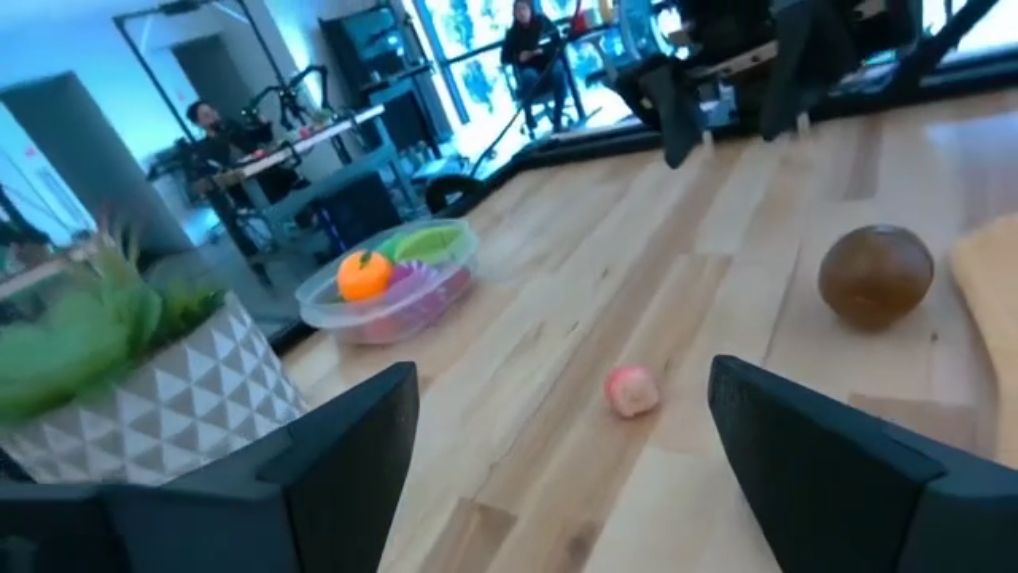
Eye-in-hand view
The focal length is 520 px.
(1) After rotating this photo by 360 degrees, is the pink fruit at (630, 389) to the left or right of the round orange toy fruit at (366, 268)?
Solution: Right.
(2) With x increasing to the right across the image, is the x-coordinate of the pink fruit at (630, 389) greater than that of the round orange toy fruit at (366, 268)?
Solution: Yes.
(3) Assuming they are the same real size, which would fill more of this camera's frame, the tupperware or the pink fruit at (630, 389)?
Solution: The pink fruit.
